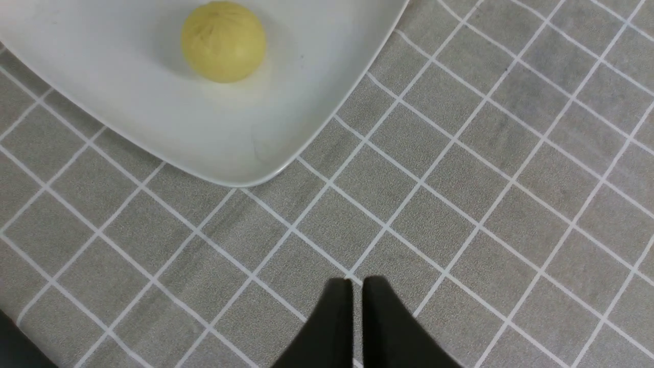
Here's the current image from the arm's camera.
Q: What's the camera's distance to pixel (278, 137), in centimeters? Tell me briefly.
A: Around 32 cm.
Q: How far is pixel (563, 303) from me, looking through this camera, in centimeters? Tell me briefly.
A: Depth: 31 cm.
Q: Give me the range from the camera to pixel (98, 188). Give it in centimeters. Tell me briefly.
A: 31 cm or so.
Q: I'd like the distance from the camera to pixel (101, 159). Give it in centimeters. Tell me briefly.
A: About 32 cm.
